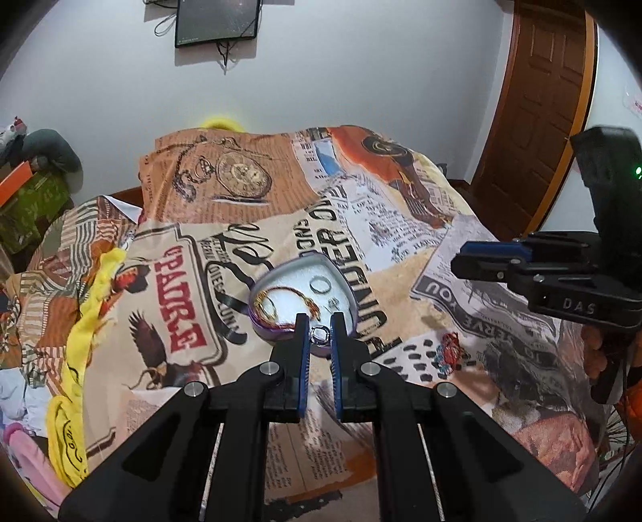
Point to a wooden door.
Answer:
(538, 100)

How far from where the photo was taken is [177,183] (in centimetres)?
40.1

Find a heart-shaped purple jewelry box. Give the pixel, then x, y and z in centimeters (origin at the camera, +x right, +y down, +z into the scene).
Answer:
[304, 297], at (-1.6, 3.7, 23.4)

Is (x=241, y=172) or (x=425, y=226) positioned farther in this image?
(x=241, y=172)

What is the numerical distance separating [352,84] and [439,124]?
78.4 centimetres

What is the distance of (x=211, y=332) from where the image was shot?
0.214 meters

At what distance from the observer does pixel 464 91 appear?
1328mm

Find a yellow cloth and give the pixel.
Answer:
[84, 333]

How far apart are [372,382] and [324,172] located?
0.605 m

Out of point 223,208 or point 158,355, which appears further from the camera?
point 223,208

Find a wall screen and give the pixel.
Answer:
[216, 17]

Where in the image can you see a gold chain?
(280, 301)

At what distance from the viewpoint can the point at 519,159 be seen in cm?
134.1

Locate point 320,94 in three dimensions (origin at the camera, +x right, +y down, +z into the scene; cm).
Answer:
(-0.5, -91.3, 115.6)

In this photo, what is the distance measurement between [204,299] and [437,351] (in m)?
0.230

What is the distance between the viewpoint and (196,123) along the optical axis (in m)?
1.032

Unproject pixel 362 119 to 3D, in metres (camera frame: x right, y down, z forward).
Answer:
(0.250, -0.858, 1.341)

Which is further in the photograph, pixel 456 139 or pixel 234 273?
pixel 456 139

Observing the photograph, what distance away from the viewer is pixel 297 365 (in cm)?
8.3

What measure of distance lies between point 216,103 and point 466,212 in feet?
4.030

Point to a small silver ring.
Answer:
[319, 334]

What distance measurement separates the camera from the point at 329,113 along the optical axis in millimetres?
1253

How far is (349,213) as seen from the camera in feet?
1.251
